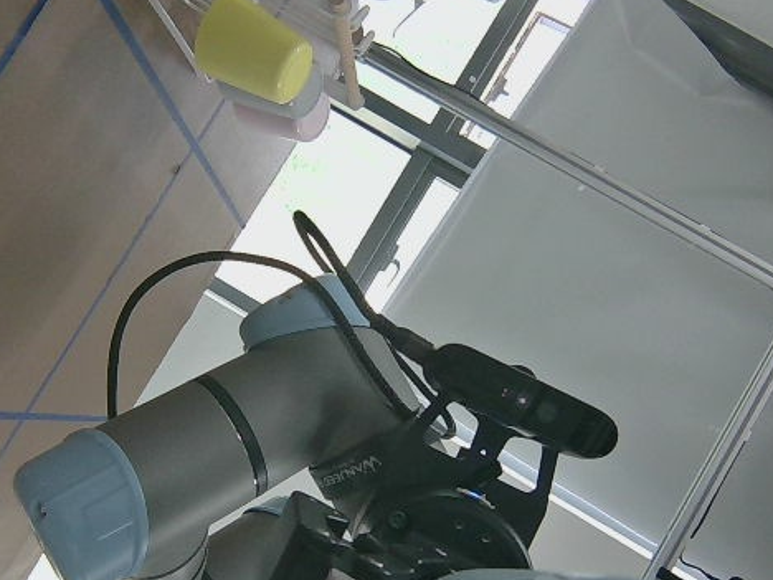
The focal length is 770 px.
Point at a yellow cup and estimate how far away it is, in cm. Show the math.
Position in the image: (246, 50)
Opposite edges: (201, 18), (303, 86)
Apparent span = sqrt((303 - 201)**2 + (86 - 18)**2) = 123 px
Real span ~ 10.2 cm
Distance = focal length * real span / apparent span = 770 * 10.2 / 123 = 63.9 cm
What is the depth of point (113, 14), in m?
0.66
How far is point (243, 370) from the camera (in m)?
0.45
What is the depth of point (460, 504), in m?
0.36
